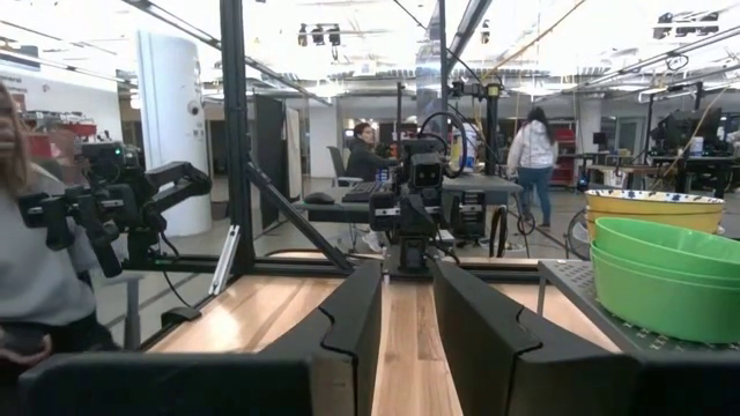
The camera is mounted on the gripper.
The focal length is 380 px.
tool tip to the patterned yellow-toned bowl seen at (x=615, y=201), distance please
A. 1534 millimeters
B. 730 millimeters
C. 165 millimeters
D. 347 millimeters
D. 347 millimeters
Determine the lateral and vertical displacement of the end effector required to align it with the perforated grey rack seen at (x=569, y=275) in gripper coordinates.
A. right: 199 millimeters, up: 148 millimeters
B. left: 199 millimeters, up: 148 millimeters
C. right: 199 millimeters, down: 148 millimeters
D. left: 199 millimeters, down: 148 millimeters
C. right: 199 millimeters, down: 148 millimeters
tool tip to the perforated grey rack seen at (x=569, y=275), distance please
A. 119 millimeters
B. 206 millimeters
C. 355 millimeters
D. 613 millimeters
C. 355 millimeters
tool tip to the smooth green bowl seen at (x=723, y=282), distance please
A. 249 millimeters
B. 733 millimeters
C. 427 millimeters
A. 249 millimeters
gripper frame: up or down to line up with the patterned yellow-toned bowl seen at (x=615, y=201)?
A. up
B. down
B. down
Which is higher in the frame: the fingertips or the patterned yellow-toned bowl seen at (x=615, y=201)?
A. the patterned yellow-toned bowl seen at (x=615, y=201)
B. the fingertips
A. the patterned yellow-toned bowl seen at (x=615, y=201)
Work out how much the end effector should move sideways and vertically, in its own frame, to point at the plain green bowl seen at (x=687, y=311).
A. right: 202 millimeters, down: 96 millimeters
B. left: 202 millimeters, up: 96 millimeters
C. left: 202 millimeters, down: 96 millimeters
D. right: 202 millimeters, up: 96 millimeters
A. right: 202 millimeters, down: 96 millimeters
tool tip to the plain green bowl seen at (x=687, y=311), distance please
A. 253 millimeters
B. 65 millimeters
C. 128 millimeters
A. 253 millimeters
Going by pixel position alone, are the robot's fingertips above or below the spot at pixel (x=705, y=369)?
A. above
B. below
A. above
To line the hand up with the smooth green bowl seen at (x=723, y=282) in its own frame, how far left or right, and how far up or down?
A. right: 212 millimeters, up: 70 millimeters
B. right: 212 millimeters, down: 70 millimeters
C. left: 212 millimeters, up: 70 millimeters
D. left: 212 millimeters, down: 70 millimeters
B. right: 212 millimeters, down: 70 millimeters
